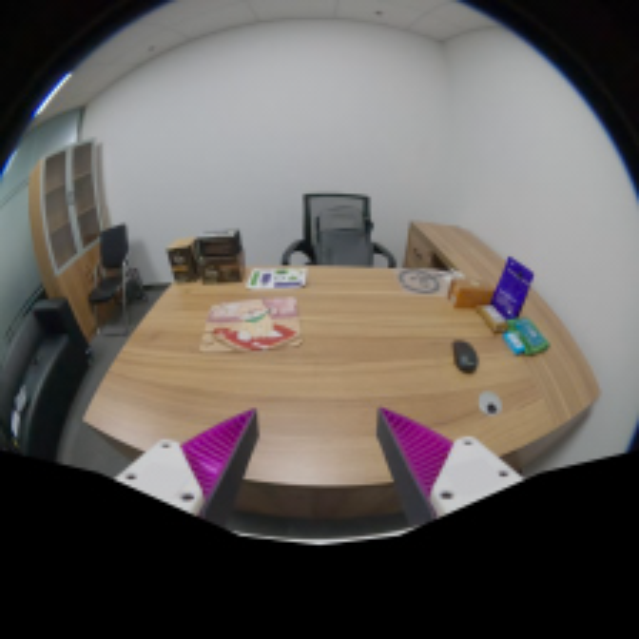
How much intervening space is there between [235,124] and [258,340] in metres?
1.746

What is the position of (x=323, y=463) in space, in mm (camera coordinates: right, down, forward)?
(6, 243, 369)

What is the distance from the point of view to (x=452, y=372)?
0.521m

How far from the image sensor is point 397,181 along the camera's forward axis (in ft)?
5.421

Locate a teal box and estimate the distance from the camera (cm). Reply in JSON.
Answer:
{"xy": [526, 338], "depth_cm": 55.9}

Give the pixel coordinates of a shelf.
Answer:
(72, 206)

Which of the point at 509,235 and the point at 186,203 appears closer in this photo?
the point at 509,235

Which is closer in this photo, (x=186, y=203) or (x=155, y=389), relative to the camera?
(x=155, y=389)

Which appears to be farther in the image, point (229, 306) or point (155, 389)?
point (229, 306)

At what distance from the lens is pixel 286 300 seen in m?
0.736

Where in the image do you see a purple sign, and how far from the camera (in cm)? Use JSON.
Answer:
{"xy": [512, 283], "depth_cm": 63.7}

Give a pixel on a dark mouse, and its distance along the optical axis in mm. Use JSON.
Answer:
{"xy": [466, 360], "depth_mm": 513}

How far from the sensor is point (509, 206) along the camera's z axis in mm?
981

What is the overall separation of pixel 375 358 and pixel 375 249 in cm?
105.7

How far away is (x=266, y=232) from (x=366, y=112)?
4.156 feet

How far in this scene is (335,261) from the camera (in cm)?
139.4

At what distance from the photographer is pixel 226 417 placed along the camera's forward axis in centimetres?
43.1

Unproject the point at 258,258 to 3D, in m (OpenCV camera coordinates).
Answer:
(-0.534, -0.522, 2.076)

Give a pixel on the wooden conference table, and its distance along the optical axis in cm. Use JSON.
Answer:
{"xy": [329, 386], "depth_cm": 50.1}

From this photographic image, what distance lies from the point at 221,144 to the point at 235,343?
172.2cm

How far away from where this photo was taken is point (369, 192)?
1.727 metres

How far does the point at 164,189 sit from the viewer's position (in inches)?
63.62
